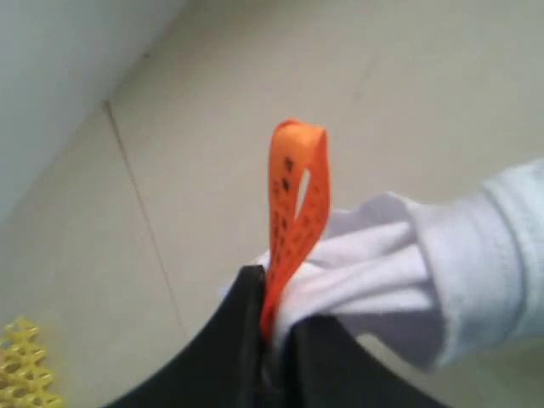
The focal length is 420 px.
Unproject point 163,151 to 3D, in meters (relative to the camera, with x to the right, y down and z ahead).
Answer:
(-0.162, -0.051, 0.636)

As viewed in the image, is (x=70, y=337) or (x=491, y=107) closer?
(x=491, y=107)

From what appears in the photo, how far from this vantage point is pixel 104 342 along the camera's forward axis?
643 millimetres

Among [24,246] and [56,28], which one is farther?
[24,246]

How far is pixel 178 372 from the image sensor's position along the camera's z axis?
6.7 centimetres

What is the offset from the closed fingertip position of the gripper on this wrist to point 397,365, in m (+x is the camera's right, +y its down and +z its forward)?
(0.116, 0.134, 0.270)

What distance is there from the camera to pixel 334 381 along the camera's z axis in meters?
0.065

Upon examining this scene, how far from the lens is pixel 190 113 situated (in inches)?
24.14

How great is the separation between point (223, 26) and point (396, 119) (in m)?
0.309

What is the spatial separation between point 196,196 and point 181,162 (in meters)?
0.064

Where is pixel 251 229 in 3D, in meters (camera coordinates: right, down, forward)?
(-0.024, 0.055, 0.511)

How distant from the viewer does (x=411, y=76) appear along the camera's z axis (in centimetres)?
42.2

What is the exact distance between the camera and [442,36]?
0.411 metres

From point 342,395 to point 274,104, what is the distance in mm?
480

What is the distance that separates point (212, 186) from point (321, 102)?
0.611 feet

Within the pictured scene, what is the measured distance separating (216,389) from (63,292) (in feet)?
2.527

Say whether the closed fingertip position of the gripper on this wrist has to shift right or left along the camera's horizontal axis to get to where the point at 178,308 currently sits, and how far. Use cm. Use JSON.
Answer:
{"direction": "left", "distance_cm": 12.6}

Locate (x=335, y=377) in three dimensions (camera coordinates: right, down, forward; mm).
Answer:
(10, 30, 66)

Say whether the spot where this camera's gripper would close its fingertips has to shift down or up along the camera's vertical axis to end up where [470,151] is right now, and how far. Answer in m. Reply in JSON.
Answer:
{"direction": "up", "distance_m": 0.062}

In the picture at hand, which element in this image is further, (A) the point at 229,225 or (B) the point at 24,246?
(B) the point at 24,246

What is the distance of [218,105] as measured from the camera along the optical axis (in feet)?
1.909

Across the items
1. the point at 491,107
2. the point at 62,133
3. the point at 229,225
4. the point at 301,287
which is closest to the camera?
the point at 301,287

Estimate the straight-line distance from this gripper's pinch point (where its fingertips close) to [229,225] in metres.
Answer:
0.417

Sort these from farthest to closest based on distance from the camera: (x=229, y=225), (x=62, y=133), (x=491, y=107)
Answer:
1. (x=62, y=133)
2. (x=229, y=225)
3. (x=491, y=107)

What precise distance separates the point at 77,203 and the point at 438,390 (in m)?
0.637

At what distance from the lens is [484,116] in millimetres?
376

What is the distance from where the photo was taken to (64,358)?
27.54 inches
